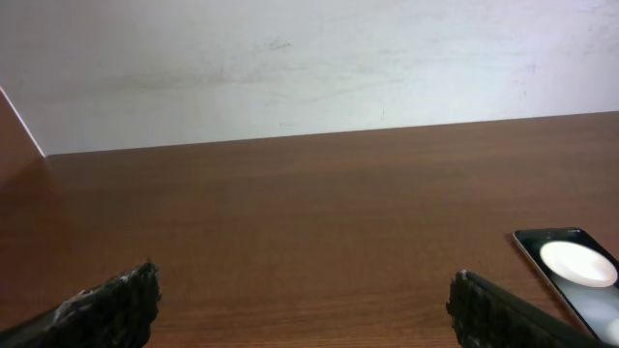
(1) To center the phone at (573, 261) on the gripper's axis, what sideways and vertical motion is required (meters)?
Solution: right: 0.249 meters, down: 0.131 meters
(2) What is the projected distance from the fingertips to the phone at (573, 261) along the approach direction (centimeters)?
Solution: approx. 15.7 centimeters
